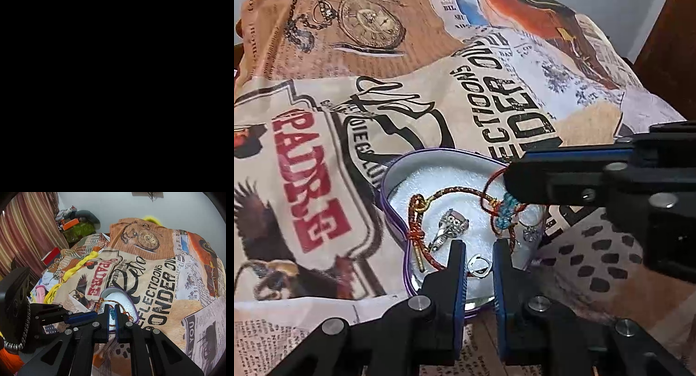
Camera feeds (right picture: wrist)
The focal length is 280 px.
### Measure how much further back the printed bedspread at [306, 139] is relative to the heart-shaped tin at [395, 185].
The printed bedspread at [306, 139] is farther from the camera than the heart-shaped tin at [395, 185] by 27 millimetres.

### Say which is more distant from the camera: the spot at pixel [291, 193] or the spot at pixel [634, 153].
Depth comparison of the spot at pixel [291, 193] and the spot at pixel [634, 153]: the farther is the spot at pixel [291, 193].

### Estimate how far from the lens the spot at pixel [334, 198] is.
The spot at pixel [334, 198] lies at roughly 179 millimetres from the camera.

